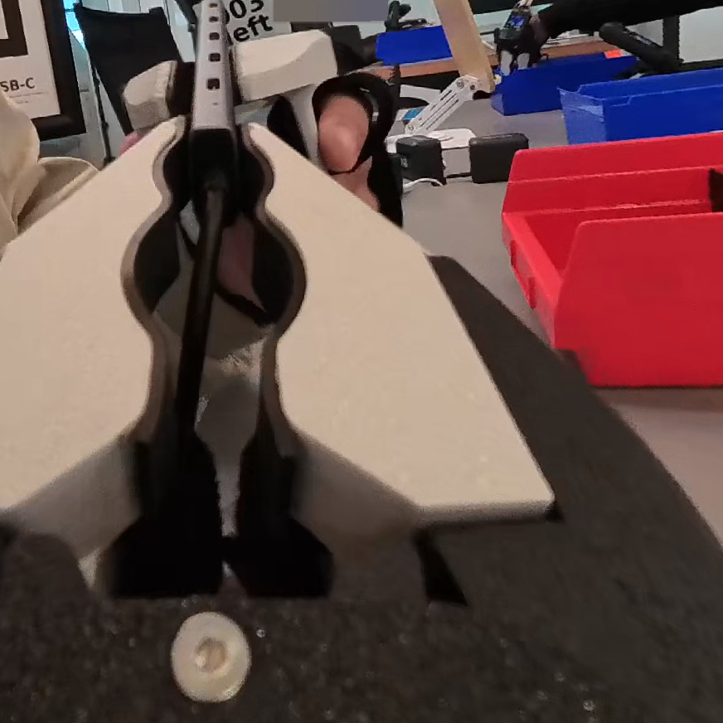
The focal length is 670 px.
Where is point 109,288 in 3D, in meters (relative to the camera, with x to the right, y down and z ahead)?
(-0.034, -0.010, 0.084)

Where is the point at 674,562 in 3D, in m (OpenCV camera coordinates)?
(0.026, 0.015, 0.072)

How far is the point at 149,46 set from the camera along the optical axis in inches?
53.42

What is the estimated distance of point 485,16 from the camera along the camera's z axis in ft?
11.748

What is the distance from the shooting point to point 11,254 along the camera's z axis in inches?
3.40

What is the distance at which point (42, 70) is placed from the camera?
1.998 ft

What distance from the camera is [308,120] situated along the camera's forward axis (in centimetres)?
19.0

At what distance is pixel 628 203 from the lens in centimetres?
56.6

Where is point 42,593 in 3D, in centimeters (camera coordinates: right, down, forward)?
(-2.7, 1.9, 5.9)

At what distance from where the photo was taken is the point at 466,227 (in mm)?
754

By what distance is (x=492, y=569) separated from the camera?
0.226 ft

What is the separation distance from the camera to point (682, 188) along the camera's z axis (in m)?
0.558
